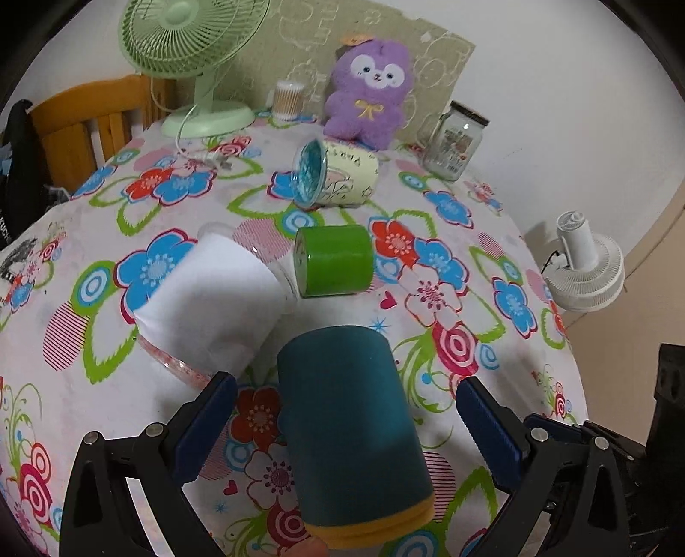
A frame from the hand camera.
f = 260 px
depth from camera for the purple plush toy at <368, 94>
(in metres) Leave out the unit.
0.327
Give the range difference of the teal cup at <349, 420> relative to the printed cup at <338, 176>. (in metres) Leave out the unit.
-0.120
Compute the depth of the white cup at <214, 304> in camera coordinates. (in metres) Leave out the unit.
0.110
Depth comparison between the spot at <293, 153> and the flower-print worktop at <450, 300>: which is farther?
spot at <293, 153>
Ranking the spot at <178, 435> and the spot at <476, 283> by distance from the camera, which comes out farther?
spot at <476, 283>
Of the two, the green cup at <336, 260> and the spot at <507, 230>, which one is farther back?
spot at <507, 230>
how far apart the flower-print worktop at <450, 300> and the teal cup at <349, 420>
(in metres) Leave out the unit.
0.175
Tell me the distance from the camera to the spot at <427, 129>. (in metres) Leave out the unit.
0.452
